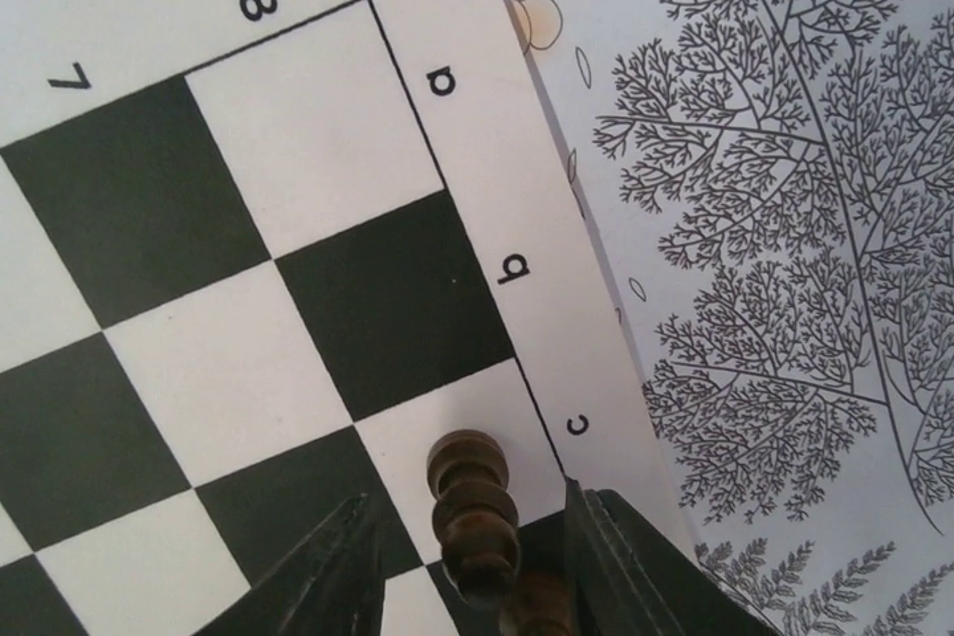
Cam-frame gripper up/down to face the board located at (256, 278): up
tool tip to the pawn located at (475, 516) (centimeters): 0.4
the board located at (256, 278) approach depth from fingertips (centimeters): 3.2
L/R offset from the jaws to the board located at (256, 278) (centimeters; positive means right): -4.6
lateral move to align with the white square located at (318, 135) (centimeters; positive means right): -3.3
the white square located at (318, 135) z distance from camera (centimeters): 10.7
